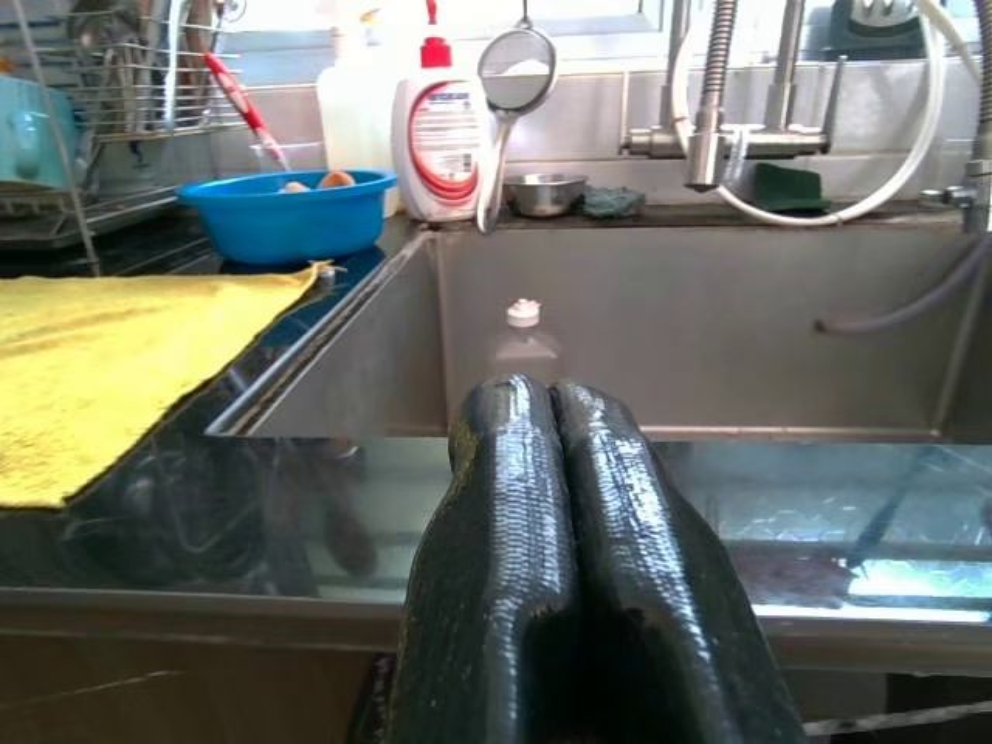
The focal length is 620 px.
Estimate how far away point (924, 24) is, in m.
0.572
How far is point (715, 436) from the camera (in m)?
0.669
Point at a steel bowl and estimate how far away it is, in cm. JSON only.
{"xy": [535, 194], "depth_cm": 59.3}
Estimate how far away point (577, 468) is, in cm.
7.3
